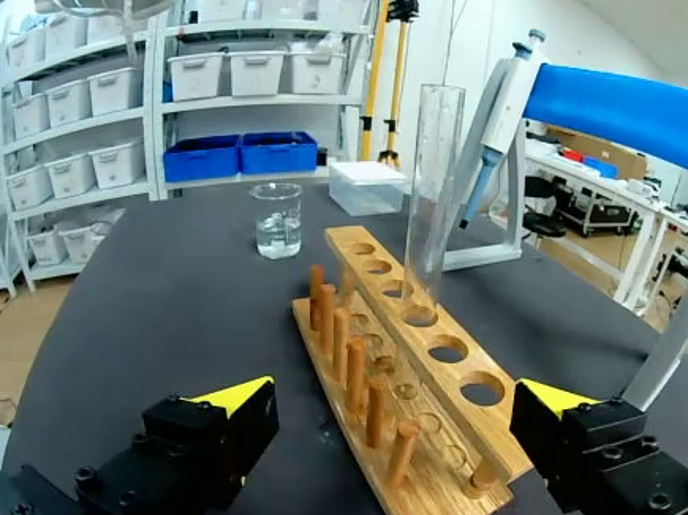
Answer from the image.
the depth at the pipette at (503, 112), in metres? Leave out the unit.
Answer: 0.273
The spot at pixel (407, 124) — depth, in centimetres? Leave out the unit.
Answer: 242.8
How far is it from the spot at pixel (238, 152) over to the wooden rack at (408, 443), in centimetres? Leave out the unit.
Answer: 176.4
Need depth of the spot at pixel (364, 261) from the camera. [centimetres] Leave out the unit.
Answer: 24.4
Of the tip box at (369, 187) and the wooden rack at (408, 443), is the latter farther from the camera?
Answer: no
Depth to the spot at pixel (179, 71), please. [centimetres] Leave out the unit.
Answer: 133.3
